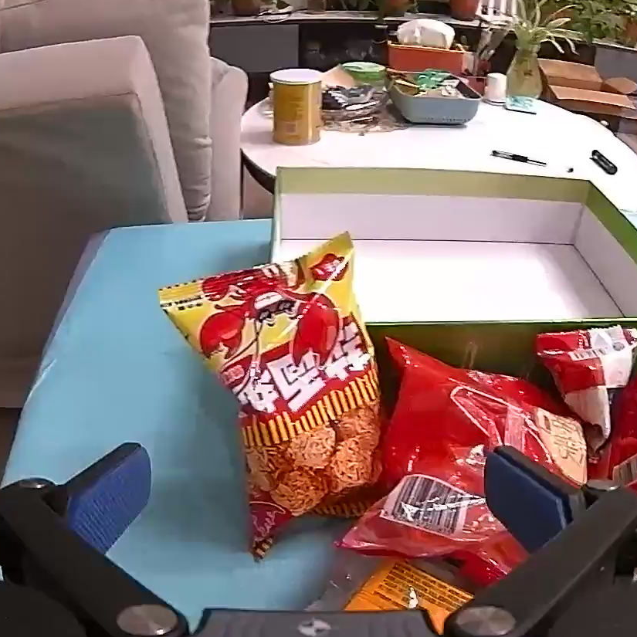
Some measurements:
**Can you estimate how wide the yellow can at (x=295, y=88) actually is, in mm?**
It measures about 78 mm.

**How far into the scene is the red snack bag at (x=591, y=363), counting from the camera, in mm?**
Its depth is about 278 mm.

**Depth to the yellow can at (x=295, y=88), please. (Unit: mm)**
I'd estimate 867 mm.

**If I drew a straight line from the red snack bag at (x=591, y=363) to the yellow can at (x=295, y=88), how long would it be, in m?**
My estimate is 0.73 m.

